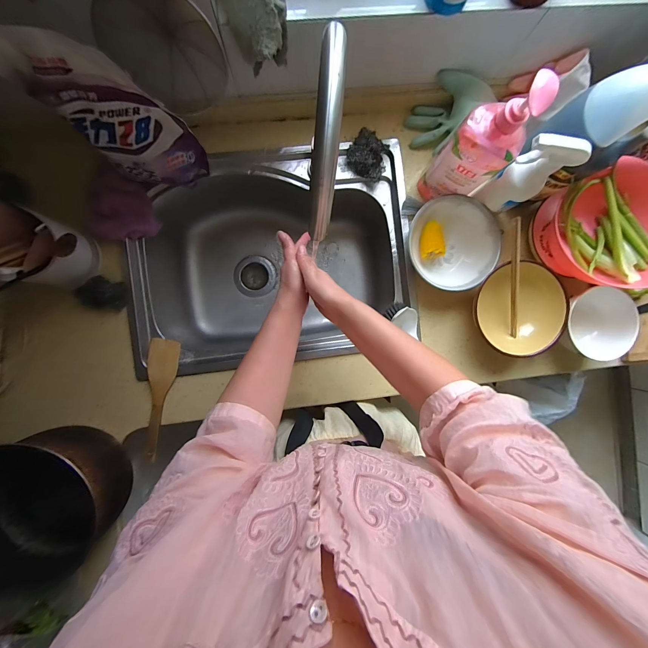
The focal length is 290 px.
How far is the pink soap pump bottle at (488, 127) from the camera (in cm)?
46.8
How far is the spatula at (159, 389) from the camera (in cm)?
56.9
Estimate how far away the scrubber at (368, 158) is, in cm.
58.1
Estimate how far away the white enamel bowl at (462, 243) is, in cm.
57.6
